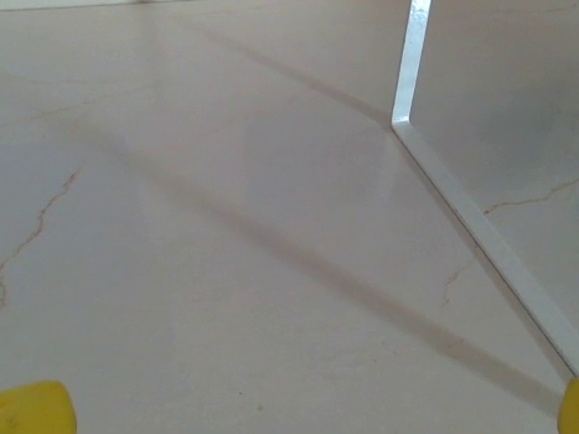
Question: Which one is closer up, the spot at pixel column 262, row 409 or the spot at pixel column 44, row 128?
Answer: spot at pixel column 262, row 409

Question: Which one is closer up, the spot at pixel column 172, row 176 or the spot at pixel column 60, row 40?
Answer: spot at pixel column 172, row 176

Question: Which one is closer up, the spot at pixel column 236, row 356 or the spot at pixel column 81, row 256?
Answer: spot at pixel column 236, row 356

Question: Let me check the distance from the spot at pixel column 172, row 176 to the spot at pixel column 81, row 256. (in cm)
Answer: 6.2

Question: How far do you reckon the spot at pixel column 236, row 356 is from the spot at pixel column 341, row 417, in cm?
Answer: 4.4

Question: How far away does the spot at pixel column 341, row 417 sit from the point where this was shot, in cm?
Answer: 16.5

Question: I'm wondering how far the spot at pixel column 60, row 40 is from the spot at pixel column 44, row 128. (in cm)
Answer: 11.5

